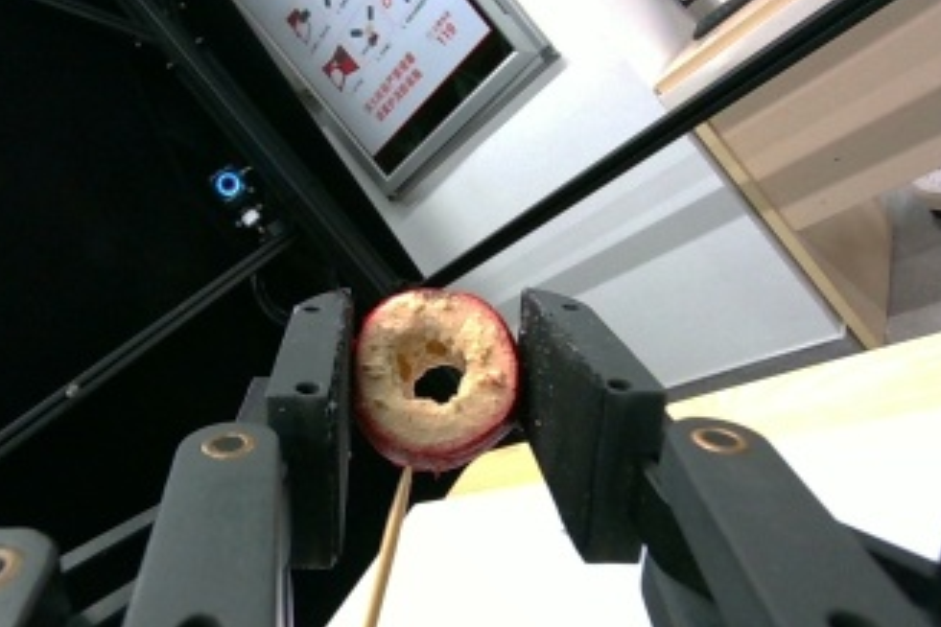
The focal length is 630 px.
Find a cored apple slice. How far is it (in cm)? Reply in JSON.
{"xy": [433, 332], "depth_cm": 8.9}
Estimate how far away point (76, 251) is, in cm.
136.0
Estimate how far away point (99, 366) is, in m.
1.294
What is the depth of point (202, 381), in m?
1.431
